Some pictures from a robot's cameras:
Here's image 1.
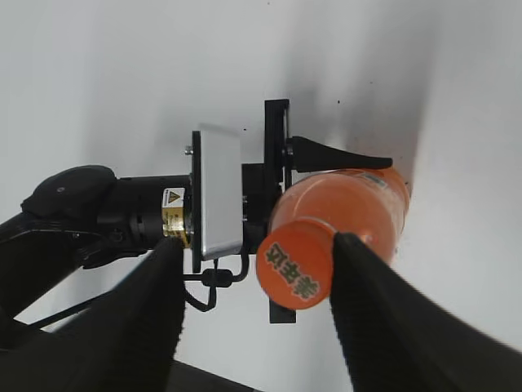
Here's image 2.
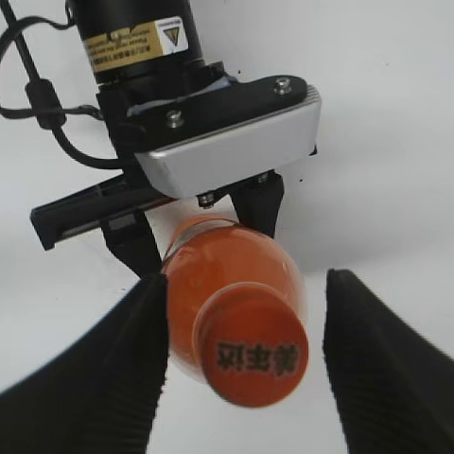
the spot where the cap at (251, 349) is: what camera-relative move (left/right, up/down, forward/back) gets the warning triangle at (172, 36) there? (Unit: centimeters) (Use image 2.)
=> right 3.7 centimetres / down 11.5 centimetres / back 9.6 centimetres
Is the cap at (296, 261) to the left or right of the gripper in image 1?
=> right
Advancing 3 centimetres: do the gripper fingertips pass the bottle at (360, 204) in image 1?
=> no
